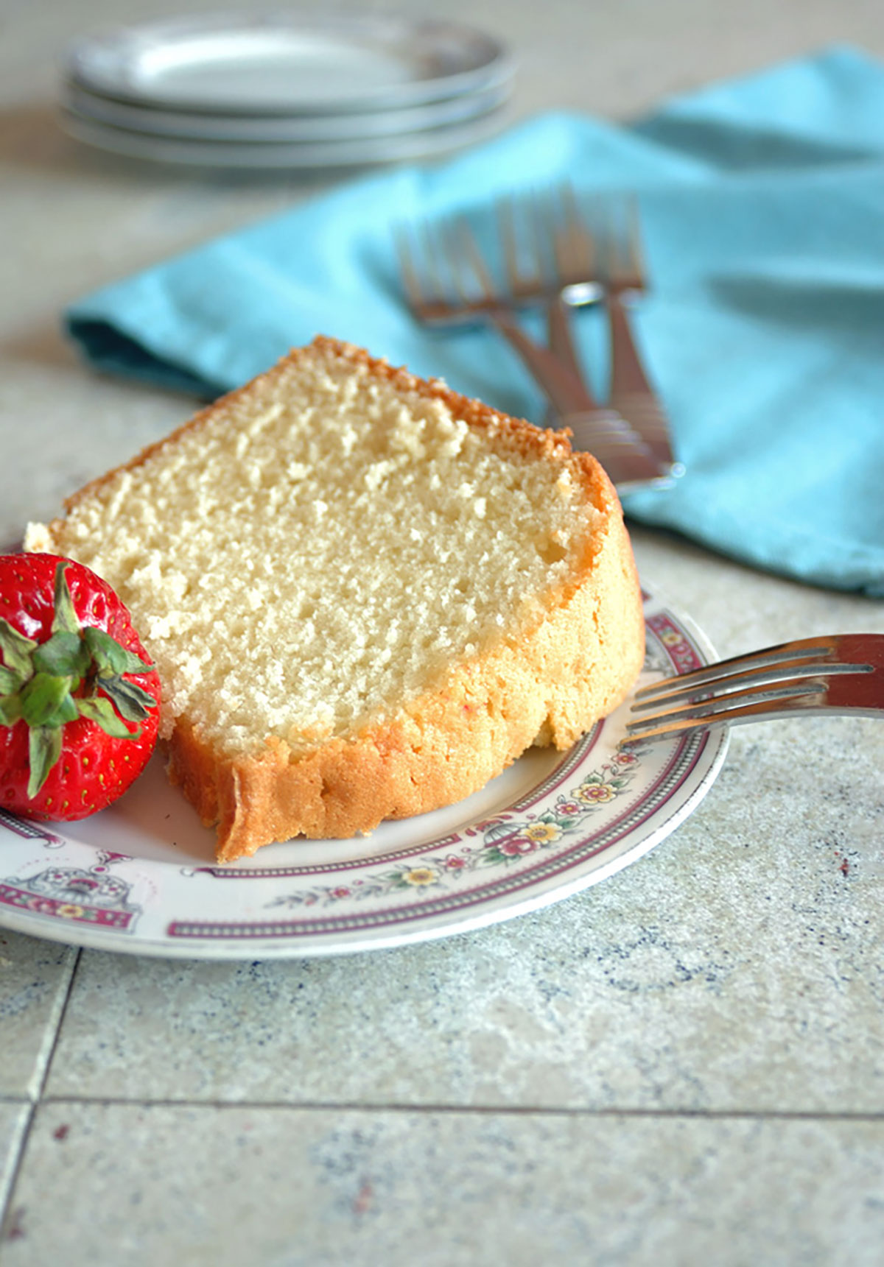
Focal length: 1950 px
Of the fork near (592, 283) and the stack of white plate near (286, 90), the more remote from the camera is the stack of white plate.
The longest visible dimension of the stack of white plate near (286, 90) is 16.1 centimetres.
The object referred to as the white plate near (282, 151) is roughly 15.0 centimetres long.
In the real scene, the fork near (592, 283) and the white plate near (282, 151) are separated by 12.5 centimetres, point to point.
